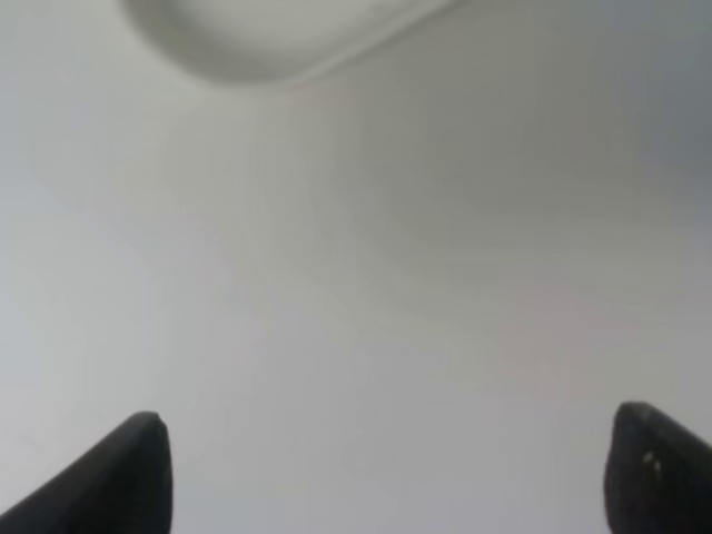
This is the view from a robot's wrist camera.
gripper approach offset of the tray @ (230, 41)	6.7 centimeters.
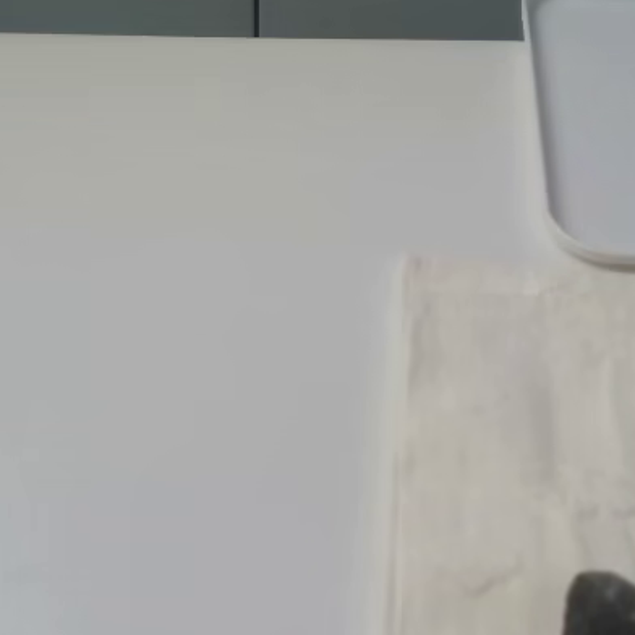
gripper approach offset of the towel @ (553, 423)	31.5 centimeters.
